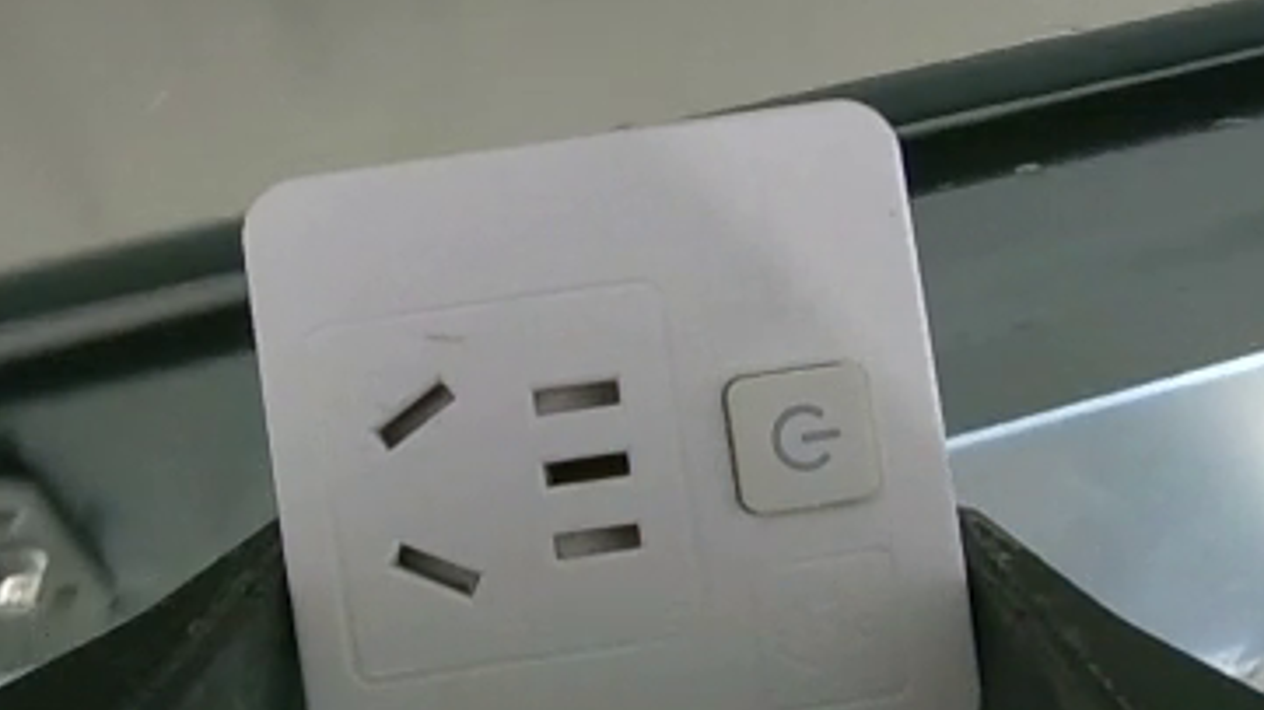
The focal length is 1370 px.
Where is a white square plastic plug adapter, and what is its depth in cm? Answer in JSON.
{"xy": [603, 424], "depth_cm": 11.7}
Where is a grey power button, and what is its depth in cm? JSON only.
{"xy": [800, 424], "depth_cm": 11.8}
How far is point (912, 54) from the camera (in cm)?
27.2
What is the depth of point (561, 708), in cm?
11.5
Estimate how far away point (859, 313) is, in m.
0.120
